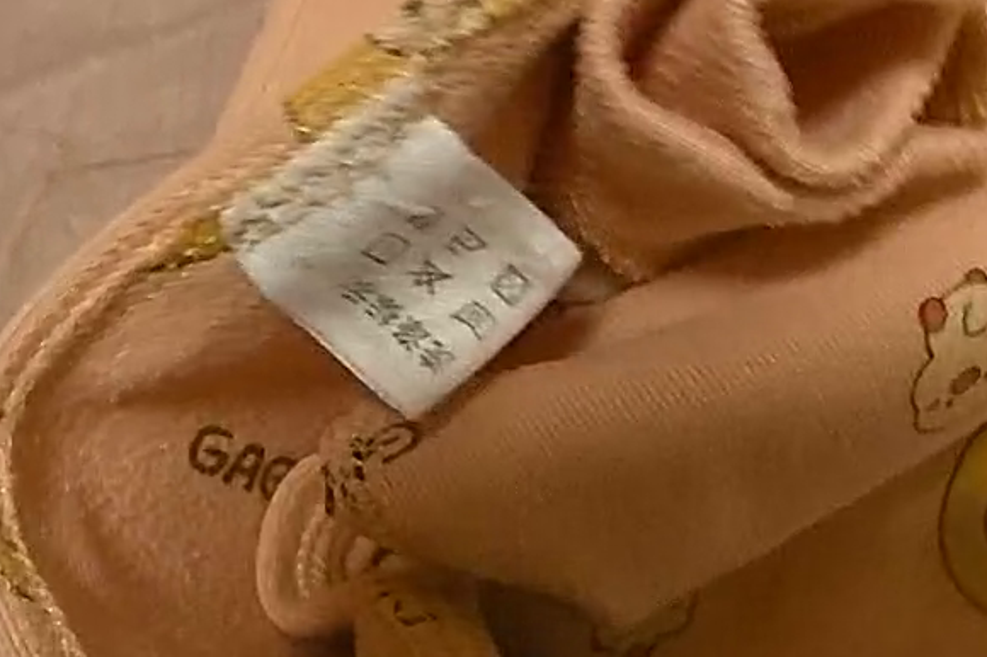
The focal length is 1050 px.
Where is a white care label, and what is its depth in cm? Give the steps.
Location: (414, 274)
Endpoints: (325, 346), (498, 172)
Apparent span = √((498 − 325)² + (346 − 172)²) = 245 px
True span ≈ 1.9 cm
Distance from the camera = focal length × true span ÷ apparent span = 1050 × 1.9 ÷ 245 = 8.1 cm
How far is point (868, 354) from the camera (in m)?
0.077
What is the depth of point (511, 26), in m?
0.073
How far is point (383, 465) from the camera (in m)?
0.084
